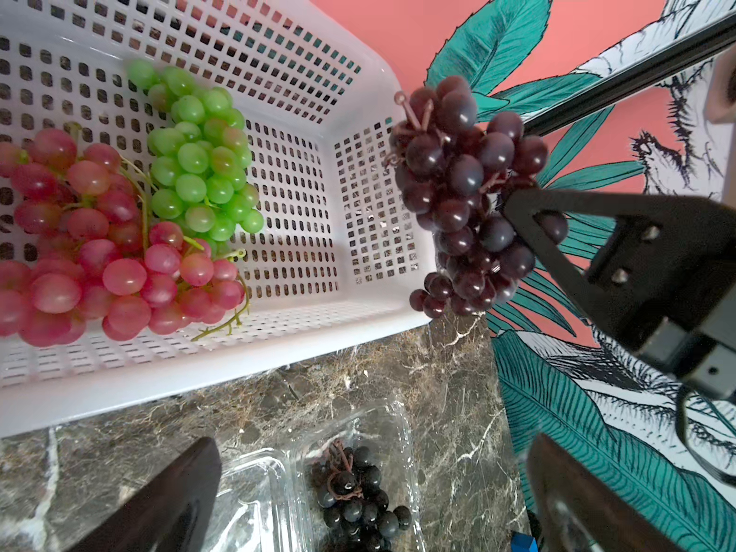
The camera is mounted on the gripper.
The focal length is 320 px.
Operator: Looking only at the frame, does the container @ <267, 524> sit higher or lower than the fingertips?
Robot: In the frame, the container @ <267, 524> appears lower than the fingertips.
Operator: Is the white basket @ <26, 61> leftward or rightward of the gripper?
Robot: left
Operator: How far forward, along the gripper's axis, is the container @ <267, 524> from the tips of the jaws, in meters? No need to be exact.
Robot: 0.08 meters forward.
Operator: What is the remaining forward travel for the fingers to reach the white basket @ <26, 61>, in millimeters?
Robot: Approx. 177 millimeters.
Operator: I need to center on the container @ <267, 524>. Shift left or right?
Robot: From what I can see, left.
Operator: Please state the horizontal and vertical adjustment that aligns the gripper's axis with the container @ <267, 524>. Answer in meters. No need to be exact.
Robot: Move 0.08 meters left and 0.20 meters down.
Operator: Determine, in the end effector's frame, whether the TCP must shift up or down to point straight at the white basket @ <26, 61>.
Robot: It's up in the gripper's frame.
